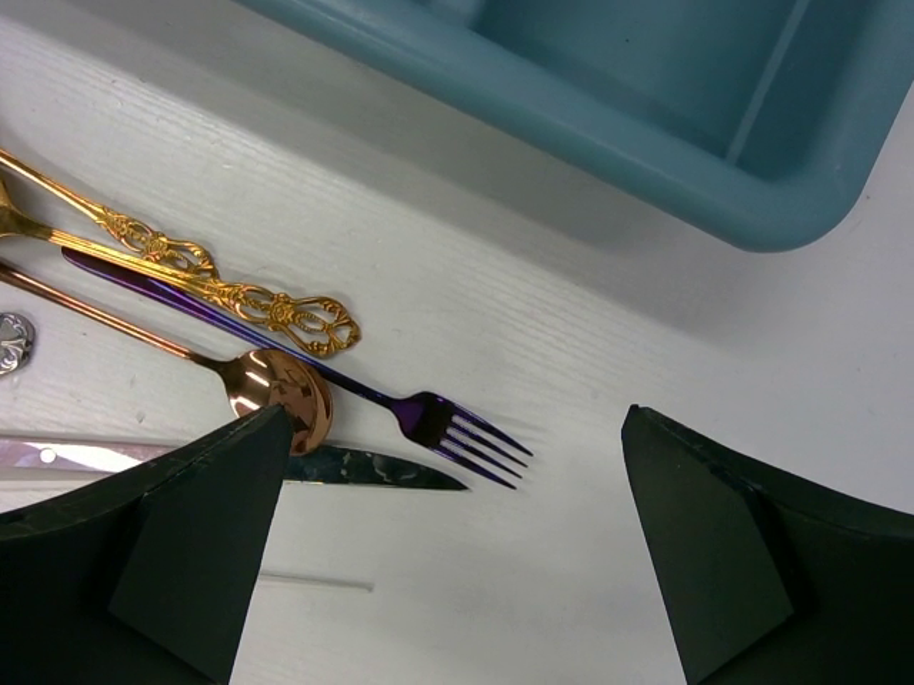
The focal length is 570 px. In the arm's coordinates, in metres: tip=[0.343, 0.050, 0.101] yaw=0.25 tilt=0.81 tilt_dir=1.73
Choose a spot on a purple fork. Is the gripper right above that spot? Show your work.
Purple fork: pixel (433, 421)
Going straight down, the gripper lands at: (433, 376)
Gap right in the image ≈ 0.000 m
Gap up in the image ≈ -0.020 m
Image right, in the arm's axes = (cos(yaw), sin(yaw)) = (cos(0.25), sin(0.25)) = (0.969, 0.247)
Image up, in the arm's axes = (-sin(yaw), cos(yaw)) = (-0.247, 0.969)
Move = gap right · image right + gap up · image up = 0.000 · (0.969, 0.247) + (-0.020) · (-0.247, 0.969) = (0.005, -0.019) m
New position = tip + move = (0.343, 0.050) + (0.005, -0.019) = (0.348, 0.031) m
Length of the move = √(0.005² + (-0.019)²) = 0.01965 m
Lined up (within 0.02 m)? 0.01965 < 0.02, so yes
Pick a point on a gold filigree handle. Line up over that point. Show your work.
Gold filigree handle: pixel (303, 320)
Going straight down, the gripper lands at: (433, 376)
Gap right in the image ≈ -0.055 m
Gap up in the image ≈ 0.026 m
Image right, in the arm's axes = (cos(yaw), sin(yaw)) = (cos(0.25), sin(0.25)) = (0.969, 0.247)
Image up, in the arm's axes = (-sin(yaw), cos(yaw)) = (-0.247, 0.969)
Move = gap right · image right + gap up · image up = -0.055 · (0.969, 0.247) + 0.026 · (-0.247, 0.969) = (-0.060, 0.012) m
New position = tip + move = (0.343, 0.050) + (-0.060, 0.012) = (0.283, 0.062) m
Length of the move = √((-0.060)² + 0.012²) = 0.061 m
Lined up to begin with (within 0.02 m)? 0.061 ≥ 0.02, so no
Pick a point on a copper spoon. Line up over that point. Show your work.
Copper spoon: pixel (262, 377)
Going straight down, the gripper lands at: (433, 376)
Gap right in the image ≈ -0.070 m
Gap up in the image ≈ 0.002 m
Image right, in the arm's axes = (cos(yaw), sin(yaw)) = (cos(0.25), sin(0.25)) = (0.969, 0.247)
Image up, in the arm's axes = (-sin(yaw), cos(yaw)) = (-0.247, 0.969)
Move = gap right · image right + gap up · image up = -0.070 · (0.969, 0.247) + 0.002 · (-0.247, 0.969) = (-0.068, -0.015) m
New position = tip + move = (0.343, 0.050) + (-0.068, -0.015) = (0.275, 0.035) m
Length of the move = √((-0.068)² + (-0.015)²) = 0.070 m
Lined up to begin with (within 0.02 m)? 0.070 ≥ 0.02, so no
